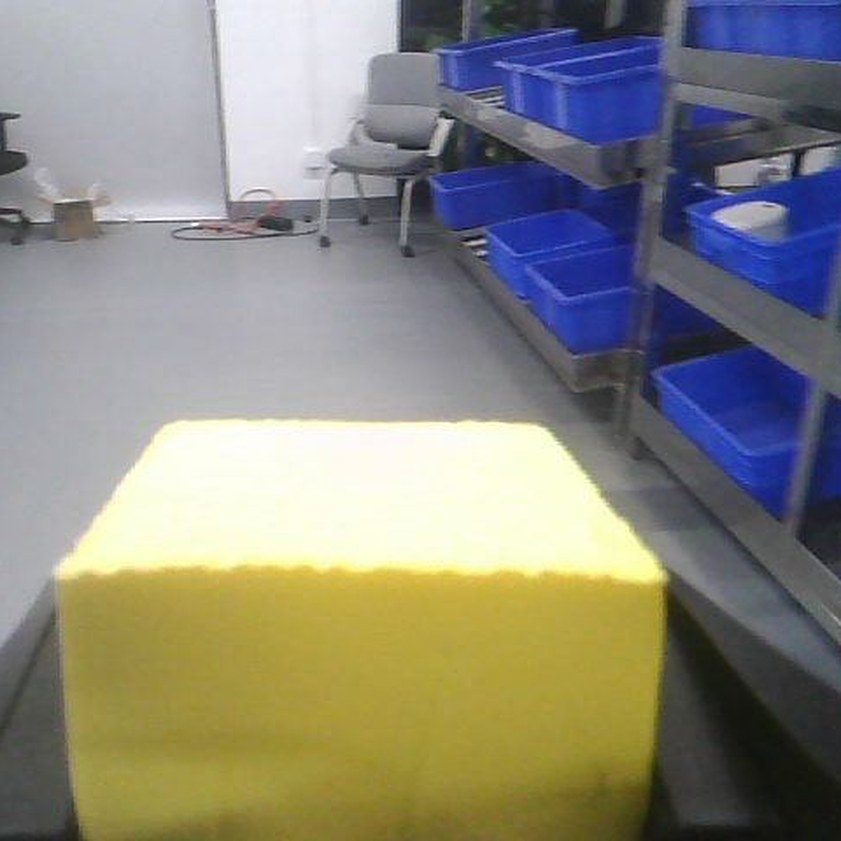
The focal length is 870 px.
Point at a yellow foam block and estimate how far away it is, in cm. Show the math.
Position in the image: (342, 631)
Endpoints: (62, 630), (661, 630)
Apparent size = 661 - 62 = 599 px
Physical size ~ 5.2 cm
Depth = focal length * physical size / apparent size = 870 * 5.2 / 599 = 7.6 cm
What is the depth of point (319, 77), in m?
4.174
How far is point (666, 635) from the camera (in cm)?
9.3
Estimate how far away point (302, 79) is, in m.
4.166
